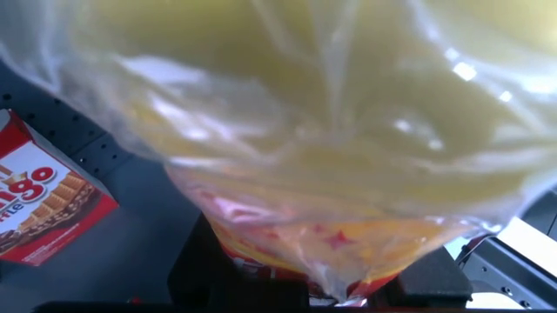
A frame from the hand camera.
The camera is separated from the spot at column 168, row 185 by 0.348 meters.
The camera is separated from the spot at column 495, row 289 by 0.435 meters.
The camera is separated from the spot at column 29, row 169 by 0.230 meters.
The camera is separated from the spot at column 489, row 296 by 0.426 meters.
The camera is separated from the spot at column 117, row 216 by 0.327 meters.
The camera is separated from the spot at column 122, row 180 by 0.349 meters.
